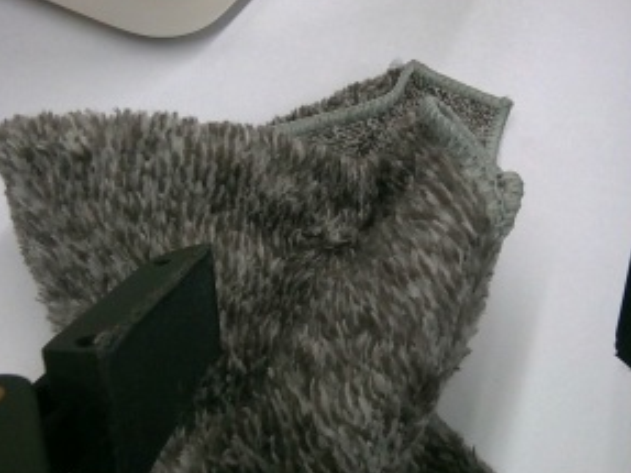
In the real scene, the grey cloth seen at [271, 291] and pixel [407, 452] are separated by 5.0cm, point to point.
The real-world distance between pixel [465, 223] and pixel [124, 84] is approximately 15.6cm.
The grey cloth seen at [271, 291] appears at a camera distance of 12.1cm.
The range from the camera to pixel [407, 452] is 9.0cm.
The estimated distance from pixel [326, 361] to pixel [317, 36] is 16.7cm.
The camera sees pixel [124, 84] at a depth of 19.8cm.
